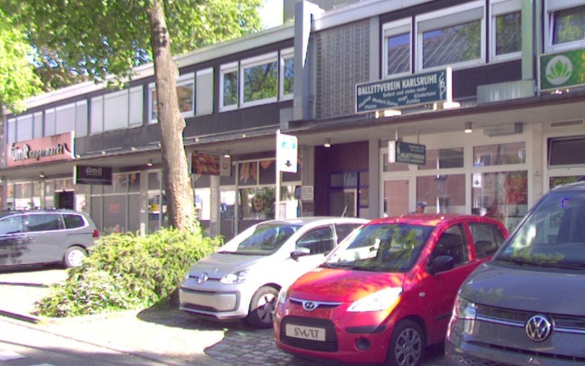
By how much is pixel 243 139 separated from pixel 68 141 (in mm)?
10627

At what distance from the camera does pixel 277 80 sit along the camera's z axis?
80.7ft

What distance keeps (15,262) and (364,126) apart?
1020 cm

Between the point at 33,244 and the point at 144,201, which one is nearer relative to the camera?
the point at 33,244

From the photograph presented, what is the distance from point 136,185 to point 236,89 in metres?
6.21

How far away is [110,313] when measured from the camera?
10.2 m

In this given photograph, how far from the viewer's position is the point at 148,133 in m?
25.7

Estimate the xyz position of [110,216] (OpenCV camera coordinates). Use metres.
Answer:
(-7.47, 1.39, 27.64)

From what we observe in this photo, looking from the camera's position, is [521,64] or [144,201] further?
[144,201]

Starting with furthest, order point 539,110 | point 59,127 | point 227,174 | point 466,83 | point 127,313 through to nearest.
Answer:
point 59,127 > point 227,174 > point 466,83 > point 539,110 > point 127,313

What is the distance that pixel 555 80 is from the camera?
457 inches

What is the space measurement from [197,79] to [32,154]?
29.5 feet

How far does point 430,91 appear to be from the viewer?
45.1ft

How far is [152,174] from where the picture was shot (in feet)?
83.4

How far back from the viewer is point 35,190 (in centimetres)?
3333

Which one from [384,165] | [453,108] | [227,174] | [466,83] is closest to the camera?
[453,108]

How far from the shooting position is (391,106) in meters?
14.5

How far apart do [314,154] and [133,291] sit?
9412mm

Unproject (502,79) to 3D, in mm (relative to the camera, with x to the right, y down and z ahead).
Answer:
(4941, -2362, 14645)

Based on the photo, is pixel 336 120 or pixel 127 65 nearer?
pixel 127 65

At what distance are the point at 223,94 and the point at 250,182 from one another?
348cm

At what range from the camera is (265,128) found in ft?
68.2

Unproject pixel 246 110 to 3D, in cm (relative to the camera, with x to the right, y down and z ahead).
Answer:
(-146, -230, 2146)
